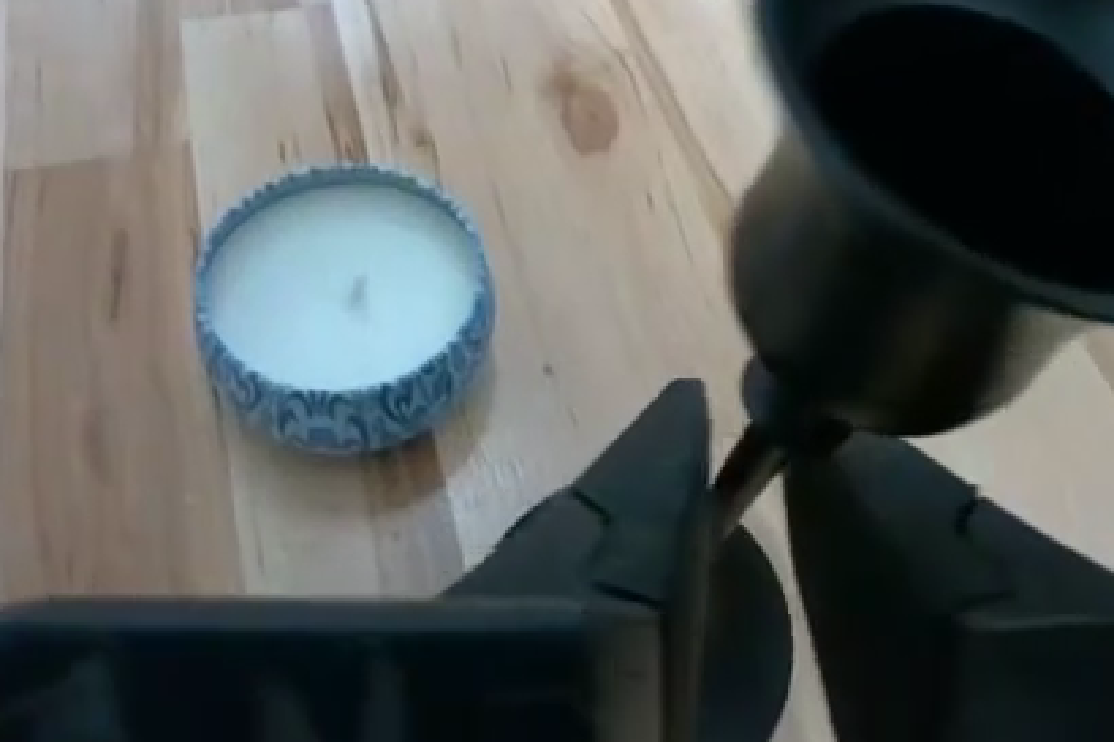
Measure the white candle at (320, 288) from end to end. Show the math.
True span ≈ 5.6 cm
Edges: (209, 296), (480, 278)
Apparent span = sqrt((480 - 209)^2 + (296 - 278)^2) = 272 px
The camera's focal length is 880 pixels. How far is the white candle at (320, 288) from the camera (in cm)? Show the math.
Depth = focal length * true span / apparent span = 880 * 5.6 / 272 = 18.1 cm
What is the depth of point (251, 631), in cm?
3.4
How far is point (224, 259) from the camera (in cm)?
18.9
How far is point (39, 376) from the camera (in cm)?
19.7
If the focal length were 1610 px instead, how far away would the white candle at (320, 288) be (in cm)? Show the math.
Depth = focal length * true span / apparent span = 1610 * 5.6 / 272 = 33.1 cm
